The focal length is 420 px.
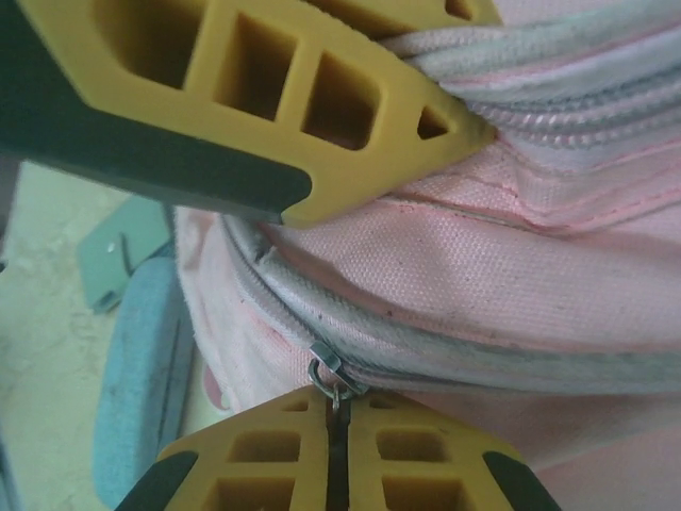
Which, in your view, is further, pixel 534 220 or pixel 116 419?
pixel 116 419

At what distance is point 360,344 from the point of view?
0.08 metres

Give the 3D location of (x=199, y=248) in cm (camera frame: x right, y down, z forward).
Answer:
(-4.1, -0.1, 12.5)

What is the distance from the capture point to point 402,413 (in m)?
0.08

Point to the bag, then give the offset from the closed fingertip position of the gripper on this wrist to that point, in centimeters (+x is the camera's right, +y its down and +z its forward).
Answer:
(501, 266), offset (2.6, -3.2, -2.5)

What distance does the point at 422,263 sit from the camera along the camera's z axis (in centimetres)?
7.4

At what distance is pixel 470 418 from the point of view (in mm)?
92

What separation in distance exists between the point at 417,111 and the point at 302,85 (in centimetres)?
1.8

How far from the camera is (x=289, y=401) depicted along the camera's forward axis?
0.267ft

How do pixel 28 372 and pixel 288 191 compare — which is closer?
pixel 288 191

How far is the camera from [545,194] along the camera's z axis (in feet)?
0.23

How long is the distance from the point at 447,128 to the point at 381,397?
0.170 feet

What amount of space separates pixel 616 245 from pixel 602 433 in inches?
2.10

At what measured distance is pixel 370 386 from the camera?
0.276 feet

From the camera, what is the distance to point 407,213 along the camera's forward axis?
0.08m

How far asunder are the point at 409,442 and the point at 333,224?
0.137 feet

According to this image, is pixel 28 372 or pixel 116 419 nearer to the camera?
pixel 116 419

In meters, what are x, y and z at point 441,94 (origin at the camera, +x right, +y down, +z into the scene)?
(0.015, -0.023, 0.061)
